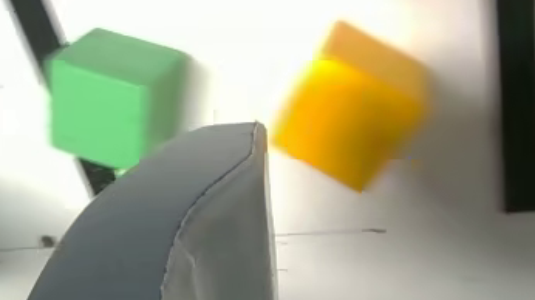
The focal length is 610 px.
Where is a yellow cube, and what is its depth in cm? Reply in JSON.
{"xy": [357, 105], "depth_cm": 19.9}
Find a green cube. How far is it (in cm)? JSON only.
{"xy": [116, 84], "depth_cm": 21.6}
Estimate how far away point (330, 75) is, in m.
0.196
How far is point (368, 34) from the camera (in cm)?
22.6
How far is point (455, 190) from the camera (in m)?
0.252
